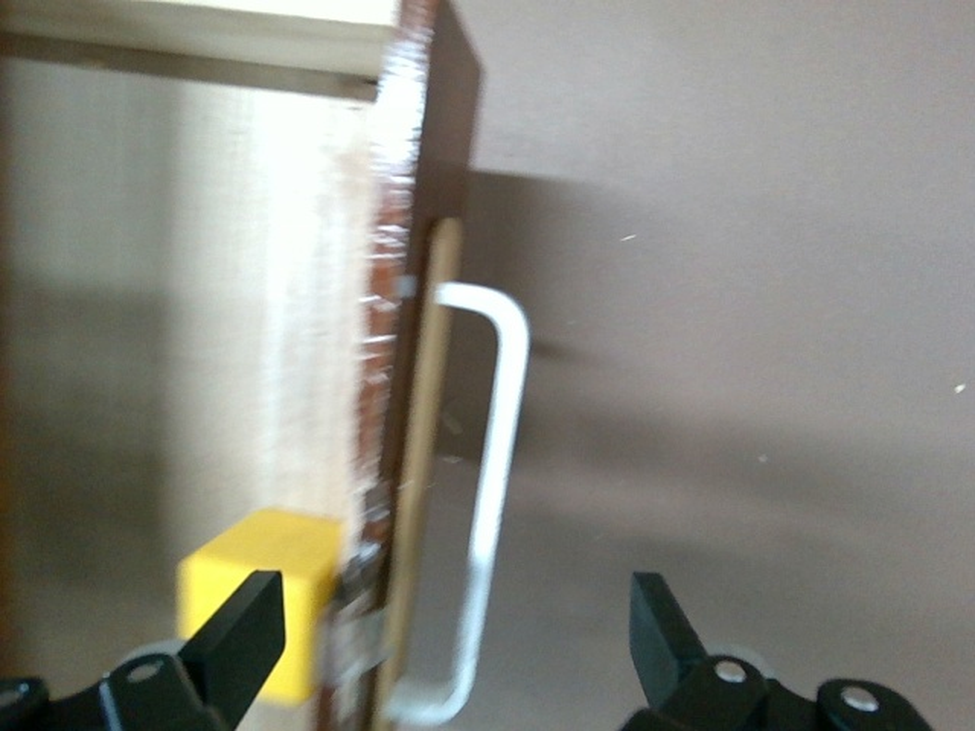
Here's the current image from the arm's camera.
camera depth of the yellow block (cm):
23.0
